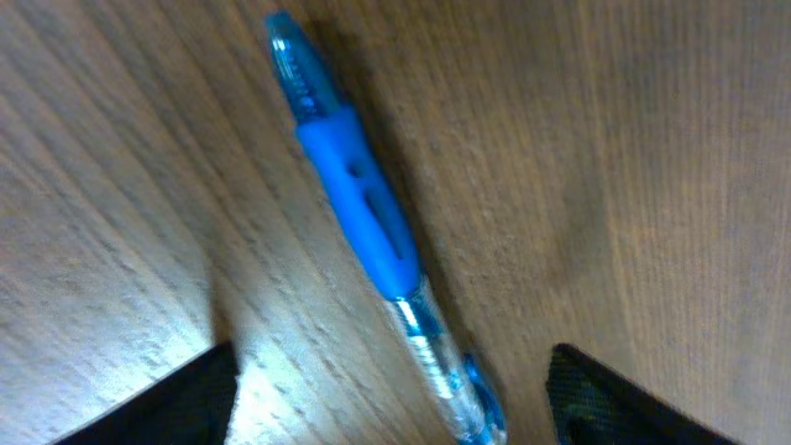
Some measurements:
The up/down move of the end effector in its own frame that lines it up with the blue pen is 1.6 inches up.
